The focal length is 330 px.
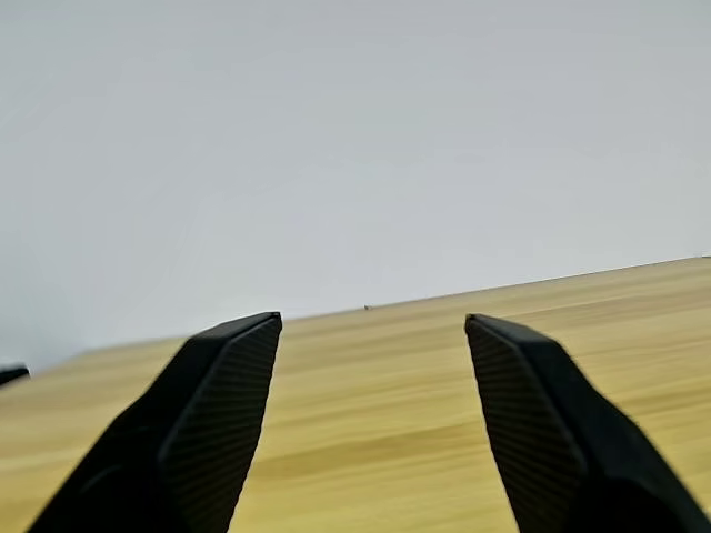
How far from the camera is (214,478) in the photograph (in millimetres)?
64

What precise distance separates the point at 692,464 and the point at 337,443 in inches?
10.86

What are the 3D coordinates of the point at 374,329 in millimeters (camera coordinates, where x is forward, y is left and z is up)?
(663, -28, -83)

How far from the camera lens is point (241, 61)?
2.302 ft

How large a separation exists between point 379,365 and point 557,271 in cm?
62.1

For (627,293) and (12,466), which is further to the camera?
(627,293)

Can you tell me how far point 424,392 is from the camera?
39.9cm

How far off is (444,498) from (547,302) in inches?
21.48

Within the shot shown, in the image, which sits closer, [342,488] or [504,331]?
[504,331]

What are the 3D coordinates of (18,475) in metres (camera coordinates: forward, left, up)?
(0.337, 0.354, -0.195)

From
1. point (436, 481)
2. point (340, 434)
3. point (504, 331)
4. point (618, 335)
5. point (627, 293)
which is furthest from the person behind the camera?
point (627, 293)

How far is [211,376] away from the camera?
0.210 ft

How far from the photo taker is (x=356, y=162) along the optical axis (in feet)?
2.509

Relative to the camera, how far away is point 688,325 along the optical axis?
1.536ft

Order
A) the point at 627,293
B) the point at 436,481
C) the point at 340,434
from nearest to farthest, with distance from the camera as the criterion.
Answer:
the point at 436,481 → the point at 340,434 → the point at 627,293

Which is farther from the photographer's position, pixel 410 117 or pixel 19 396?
pixel 410 117

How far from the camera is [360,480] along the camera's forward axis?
27.3 cm

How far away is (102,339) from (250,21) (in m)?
0.800

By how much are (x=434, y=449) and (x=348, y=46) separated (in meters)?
0.772

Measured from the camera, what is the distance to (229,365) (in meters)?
0.070

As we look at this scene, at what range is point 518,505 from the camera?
70 millimetres

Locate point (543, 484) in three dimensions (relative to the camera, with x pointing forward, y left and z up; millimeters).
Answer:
(59, -32, -35)

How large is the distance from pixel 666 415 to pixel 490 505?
7.49 inches
